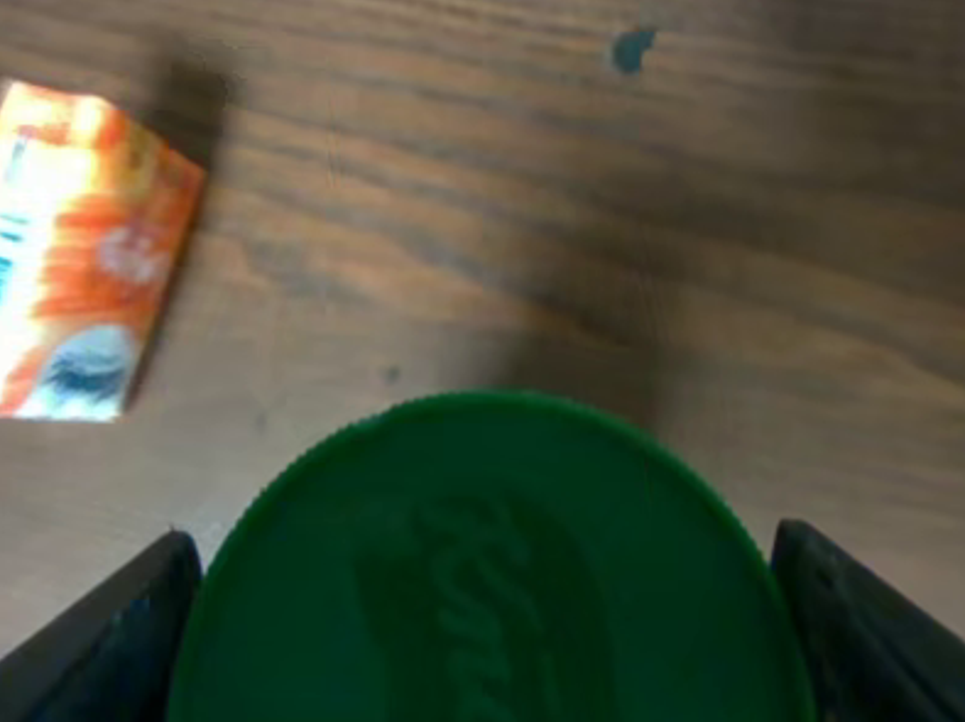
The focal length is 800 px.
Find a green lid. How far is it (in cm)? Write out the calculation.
Location: (491, 588)
Endpoints: (206, 575), (767, 575)
Apparent size = 767 − 206 = 561 px
Real size ≈ 5.7 cm
Distance = focal length × real size / apparent size = 800 × 5.7 / 561 = 8.1 cm
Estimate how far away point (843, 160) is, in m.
0.211
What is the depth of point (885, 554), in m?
0.196
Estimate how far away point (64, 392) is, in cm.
18.9
